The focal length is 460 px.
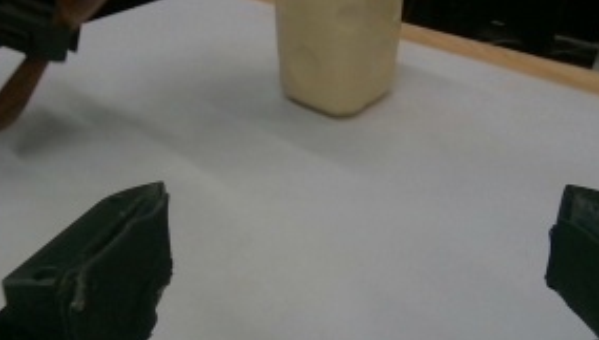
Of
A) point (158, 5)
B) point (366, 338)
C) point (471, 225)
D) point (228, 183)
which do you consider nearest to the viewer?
point (366, 338)

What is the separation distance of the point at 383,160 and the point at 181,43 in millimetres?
298

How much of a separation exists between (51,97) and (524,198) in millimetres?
404

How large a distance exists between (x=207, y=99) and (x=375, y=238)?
0.708 feet

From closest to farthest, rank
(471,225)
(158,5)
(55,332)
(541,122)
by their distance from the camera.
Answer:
(55,332) < (471,225) < (541,122) < (158,5)

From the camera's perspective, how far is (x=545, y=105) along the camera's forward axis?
380mm

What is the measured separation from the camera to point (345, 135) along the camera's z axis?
357 mm

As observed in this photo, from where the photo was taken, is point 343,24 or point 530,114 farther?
point 530,114

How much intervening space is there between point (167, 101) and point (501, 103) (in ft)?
0.951

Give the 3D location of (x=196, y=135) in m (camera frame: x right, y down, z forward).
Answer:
(-0.081, -0.027, 0.364)

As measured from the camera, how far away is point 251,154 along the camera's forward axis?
1.118ft

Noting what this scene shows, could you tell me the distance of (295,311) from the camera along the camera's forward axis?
9.07 inches

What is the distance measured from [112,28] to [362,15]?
14.19 inches

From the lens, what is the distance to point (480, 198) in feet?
0.957

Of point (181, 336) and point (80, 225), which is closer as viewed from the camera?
point (80, 225)

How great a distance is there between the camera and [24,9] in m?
0.283

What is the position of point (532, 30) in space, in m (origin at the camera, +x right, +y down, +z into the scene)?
(0.848, -0.507, 1.642)

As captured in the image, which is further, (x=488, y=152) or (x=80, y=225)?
(x=488, y=152)

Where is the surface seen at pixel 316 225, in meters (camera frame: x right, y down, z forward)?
(0.010, 0.034, 0.278)

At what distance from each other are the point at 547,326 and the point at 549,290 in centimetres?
2.3

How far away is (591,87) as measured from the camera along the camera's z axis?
437 mm

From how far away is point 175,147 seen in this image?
0.351 metres

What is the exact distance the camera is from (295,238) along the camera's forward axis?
270 millimetres
